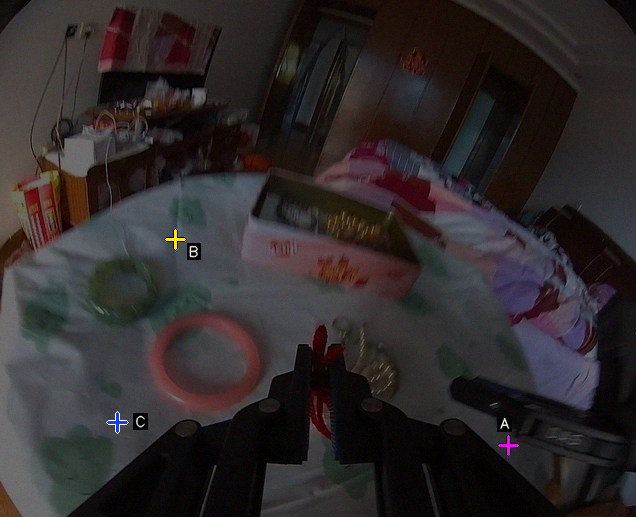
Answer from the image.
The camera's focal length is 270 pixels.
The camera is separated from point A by 167 millimeters.
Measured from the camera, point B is 256 millimeters away.
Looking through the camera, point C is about 105 millimeters away.
